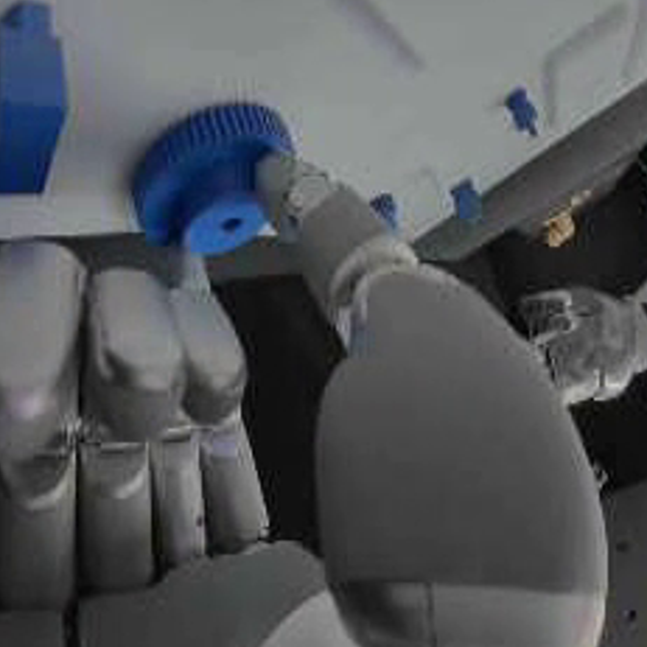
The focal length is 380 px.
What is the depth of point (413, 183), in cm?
23.2
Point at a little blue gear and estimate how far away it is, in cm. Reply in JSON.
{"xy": [205, 183], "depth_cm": 11.6}
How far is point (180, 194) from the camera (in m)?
0.121
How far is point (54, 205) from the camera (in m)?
0.121
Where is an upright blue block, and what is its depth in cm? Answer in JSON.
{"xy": [29, 93], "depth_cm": 5.1}
